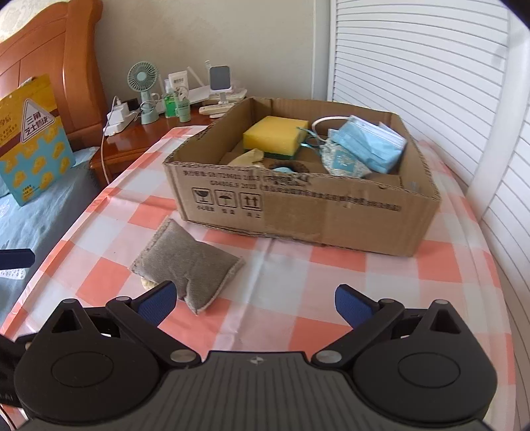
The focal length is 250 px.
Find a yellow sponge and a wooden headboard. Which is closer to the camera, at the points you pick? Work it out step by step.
Yellow sponge: pixel (275, 135), depth ≈ 30.3 cm
Wooden headboard: pixel (74, 65), depth ≈ 49.6 cm
Comparison: 30.3 < 49.6
Closer: yellow sponge
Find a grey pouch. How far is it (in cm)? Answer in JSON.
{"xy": [199, 268], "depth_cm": 19.9}
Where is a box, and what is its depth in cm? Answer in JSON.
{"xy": [387, 217], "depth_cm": 18.3}
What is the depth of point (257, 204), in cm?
21.6
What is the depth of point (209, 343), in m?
0.171
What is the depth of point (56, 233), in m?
0.427
